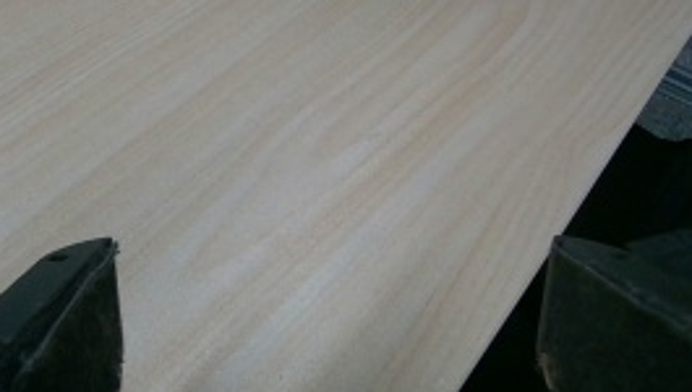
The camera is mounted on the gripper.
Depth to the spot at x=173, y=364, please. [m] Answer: roughly 0.124 m
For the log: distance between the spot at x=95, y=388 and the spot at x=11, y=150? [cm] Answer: roughly 9.8 cm
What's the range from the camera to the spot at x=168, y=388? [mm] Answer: roughly 120 mm
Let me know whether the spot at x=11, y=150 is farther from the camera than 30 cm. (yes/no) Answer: no
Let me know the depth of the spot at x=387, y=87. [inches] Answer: roughly 7.3 in
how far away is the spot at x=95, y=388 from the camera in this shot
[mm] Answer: roughly 81 mm
